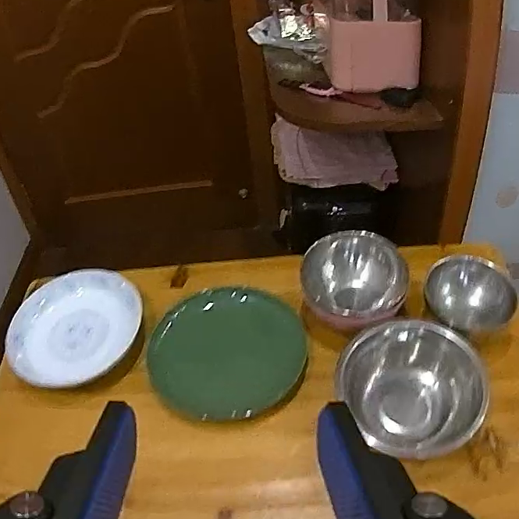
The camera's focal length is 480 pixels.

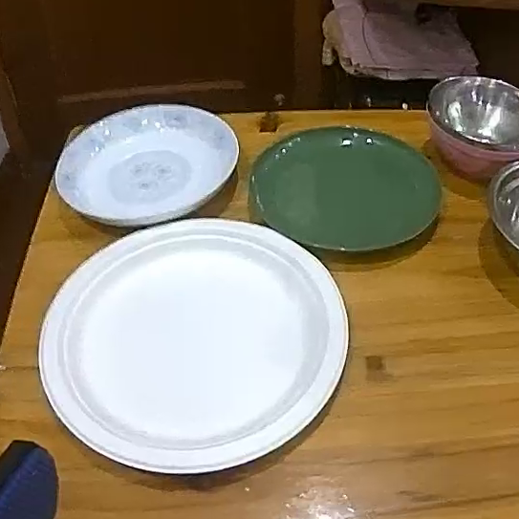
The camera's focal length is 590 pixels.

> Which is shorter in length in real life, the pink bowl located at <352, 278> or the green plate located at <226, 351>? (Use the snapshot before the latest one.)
The pink bowl.
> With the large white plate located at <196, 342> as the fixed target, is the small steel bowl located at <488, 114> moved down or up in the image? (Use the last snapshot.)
Down.
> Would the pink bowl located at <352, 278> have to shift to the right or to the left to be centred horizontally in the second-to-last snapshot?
Left.
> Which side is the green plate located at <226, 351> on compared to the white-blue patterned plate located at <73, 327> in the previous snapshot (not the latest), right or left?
Right.
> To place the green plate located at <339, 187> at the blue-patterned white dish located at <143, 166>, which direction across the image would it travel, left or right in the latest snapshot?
Left.
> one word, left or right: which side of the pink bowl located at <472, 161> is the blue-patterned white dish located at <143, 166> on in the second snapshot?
Left.
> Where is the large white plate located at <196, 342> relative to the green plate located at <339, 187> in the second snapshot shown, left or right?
Left.
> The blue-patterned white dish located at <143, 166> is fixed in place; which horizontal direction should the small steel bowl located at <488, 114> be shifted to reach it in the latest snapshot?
Left.
